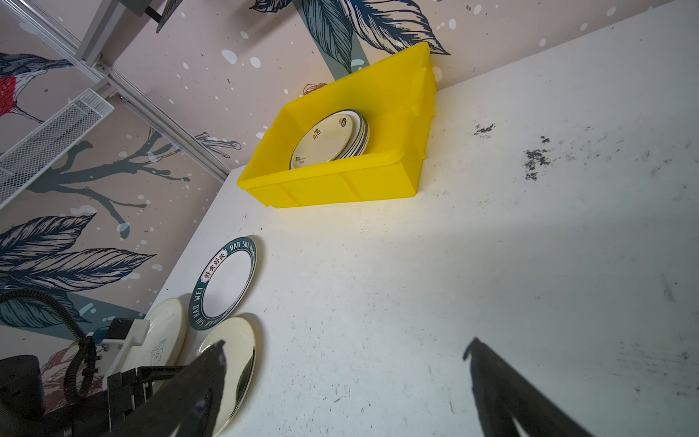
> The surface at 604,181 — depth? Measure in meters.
0.252
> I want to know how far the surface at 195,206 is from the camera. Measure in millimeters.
808
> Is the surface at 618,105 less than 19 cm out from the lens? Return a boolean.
False
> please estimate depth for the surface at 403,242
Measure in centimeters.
33.8
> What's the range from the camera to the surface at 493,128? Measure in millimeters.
361
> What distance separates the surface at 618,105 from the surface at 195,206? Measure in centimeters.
97.8
